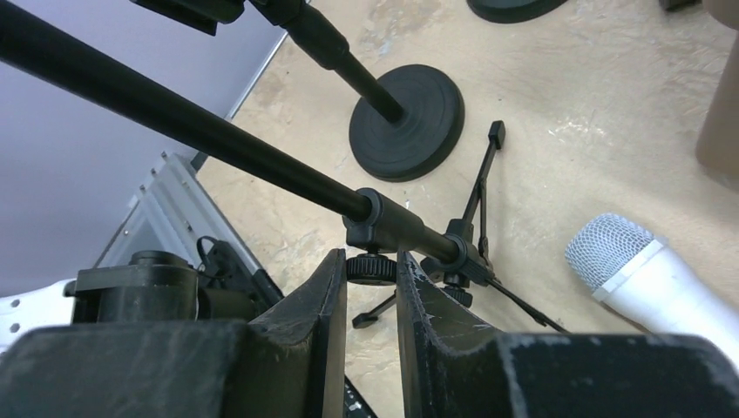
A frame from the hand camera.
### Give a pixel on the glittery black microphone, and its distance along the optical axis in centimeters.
glittery black microphone not found

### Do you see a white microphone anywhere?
yep

